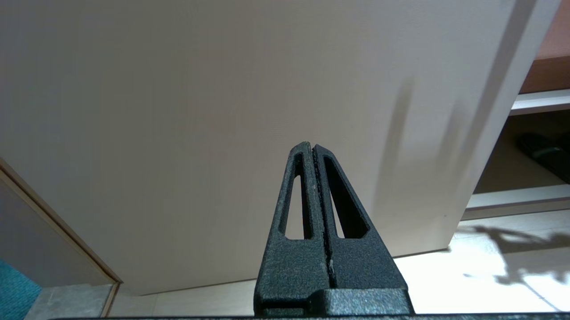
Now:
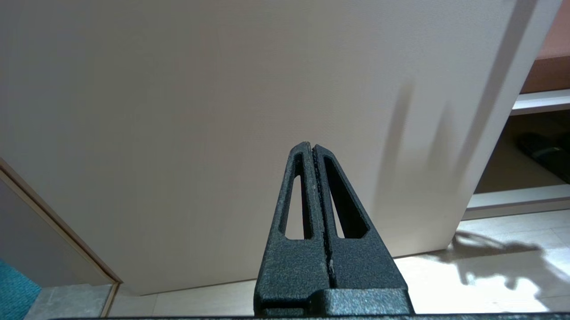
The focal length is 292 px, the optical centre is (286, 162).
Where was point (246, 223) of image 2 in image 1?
[247, 223]
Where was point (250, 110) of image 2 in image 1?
[250, 110]
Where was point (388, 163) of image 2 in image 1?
[388, 163]
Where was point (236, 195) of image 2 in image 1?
[236, 195]
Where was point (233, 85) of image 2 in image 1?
[233, 85]
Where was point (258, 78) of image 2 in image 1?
[258, 78]
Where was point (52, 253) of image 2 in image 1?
[53, 253]
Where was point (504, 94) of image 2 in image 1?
[503, 94]
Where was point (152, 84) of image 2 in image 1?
[153, 84]
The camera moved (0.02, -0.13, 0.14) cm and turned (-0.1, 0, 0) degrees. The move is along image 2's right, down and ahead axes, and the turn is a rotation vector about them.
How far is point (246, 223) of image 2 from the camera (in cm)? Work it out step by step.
Match in image 1: (247, 223)
Lens distortion: small
Without the rotation = (247, 223) rotated by (0.1, 0, 0) degrees = (247, 222)
Parallax in x = 247 - 246 = 1 px, too small to triangulate
Depth ≈ 68.5 cm
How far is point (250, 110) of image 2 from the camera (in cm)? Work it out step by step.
Match in image 1: (250, 110)
Lens distortion: small
Without the rotation = (250, 110) rotated by (0.1, 0, 0) degrees = (250, 109)
Parallax in y = 109 - 110 = -1 px, too small to triangulate
Depth ≈ 49.2 cm
